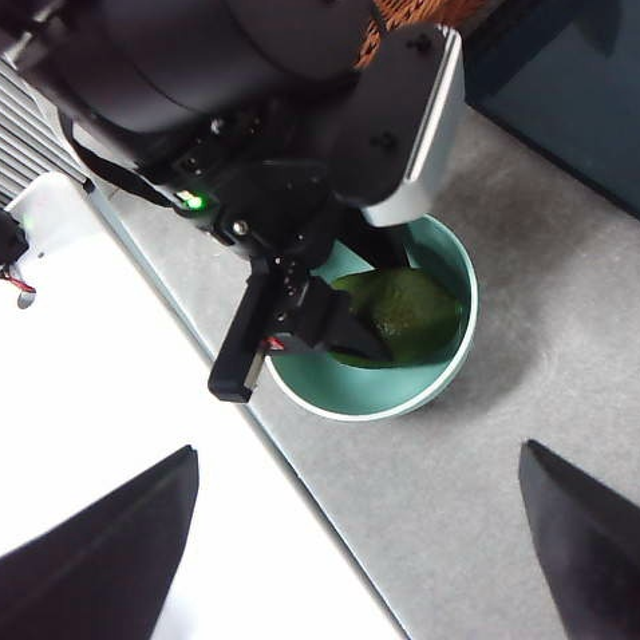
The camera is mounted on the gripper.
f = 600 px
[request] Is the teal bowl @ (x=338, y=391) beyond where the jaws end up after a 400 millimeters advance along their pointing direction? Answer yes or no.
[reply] no
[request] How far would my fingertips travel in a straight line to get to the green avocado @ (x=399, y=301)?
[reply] 0.185 meters
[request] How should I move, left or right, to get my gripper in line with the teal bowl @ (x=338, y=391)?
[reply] left
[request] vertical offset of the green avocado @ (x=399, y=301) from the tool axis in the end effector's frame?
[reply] down: 0.031 meters
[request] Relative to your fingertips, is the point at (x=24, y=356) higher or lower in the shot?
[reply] higher
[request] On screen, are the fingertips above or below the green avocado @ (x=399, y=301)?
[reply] below
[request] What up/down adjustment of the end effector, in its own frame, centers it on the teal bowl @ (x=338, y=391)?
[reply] down: 0.089 meters
